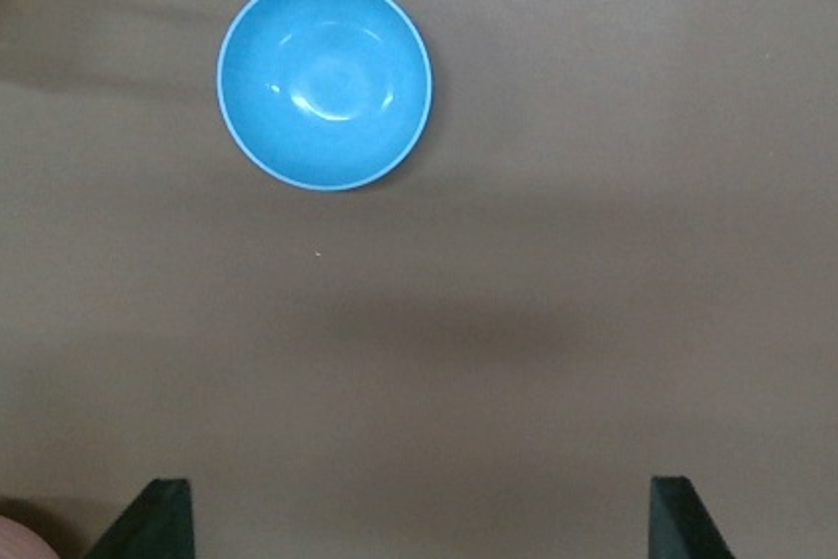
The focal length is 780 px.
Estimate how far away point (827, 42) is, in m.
0.530
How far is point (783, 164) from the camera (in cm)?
54.5
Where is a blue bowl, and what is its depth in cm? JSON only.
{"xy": [322, 60], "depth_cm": 51.7}
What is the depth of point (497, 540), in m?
0.599
